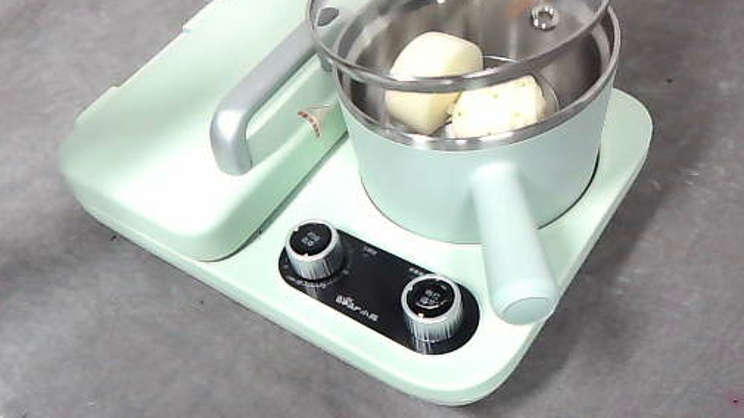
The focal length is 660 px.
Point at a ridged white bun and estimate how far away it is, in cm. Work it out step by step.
Pixel: (498, 103)
Edge pixels: (450, 120), (542, 99)
Span in the image = sqrt((542 - 450)^2 + (120 - 99)^2) = 94 px
True span ≈ 5.0 cm
Depth = focal length * true span / span in the image = 660 * 5.0 / 94 = 35.1 cm
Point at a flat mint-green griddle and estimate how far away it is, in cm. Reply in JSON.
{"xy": [179, 128], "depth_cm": 45.2}
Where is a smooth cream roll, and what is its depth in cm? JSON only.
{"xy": [429, 66], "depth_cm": 38.2}
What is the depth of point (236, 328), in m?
0.462
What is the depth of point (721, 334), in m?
0.398
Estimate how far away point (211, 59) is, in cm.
49.0
